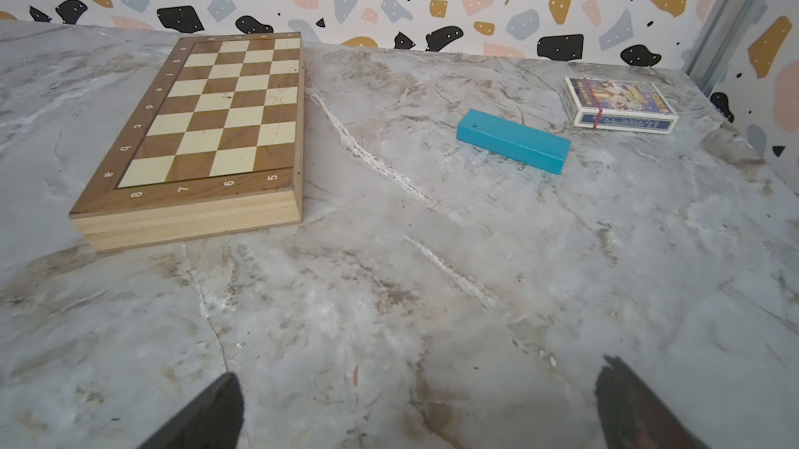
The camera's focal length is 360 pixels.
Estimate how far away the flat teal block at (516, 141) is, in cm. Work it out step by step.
Physical size ≈ 8.8 cm
Endpoints: (460, 122), (565, 158)
Apparent size = √((565 - 460)² + (158 - 122)²) = 111 px
Distance = focal length × physical size / apparent size = 360 × 8.8 / 111 = 28.5 cm
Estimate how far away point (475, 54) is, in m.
0.463
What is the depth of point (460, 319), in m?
0.197
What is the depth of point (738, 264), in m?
0.230
